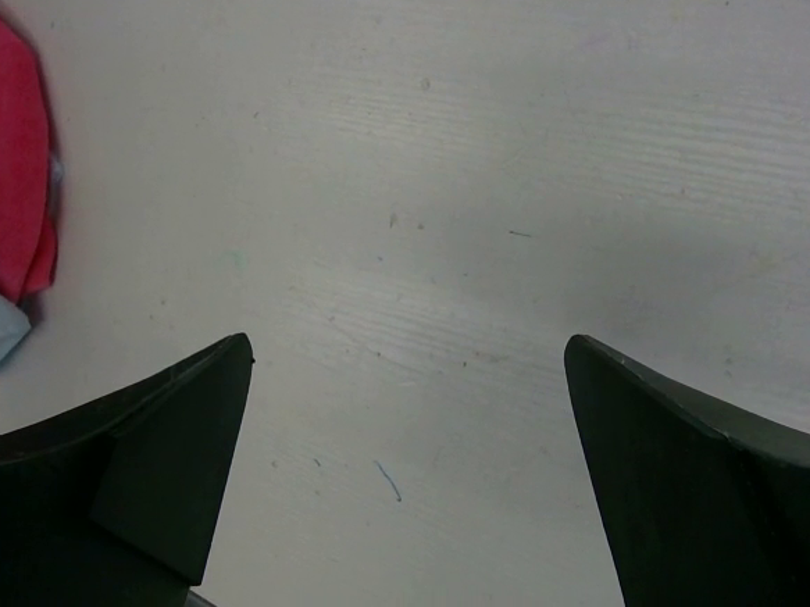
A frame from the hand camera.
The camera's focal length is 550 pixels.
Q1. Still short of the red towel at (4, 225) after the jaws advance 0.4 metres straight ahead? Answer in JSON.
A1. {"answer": false}

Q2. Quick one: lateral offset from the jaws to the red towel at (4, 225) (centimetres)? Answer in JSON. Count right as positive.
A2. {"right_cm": -27}

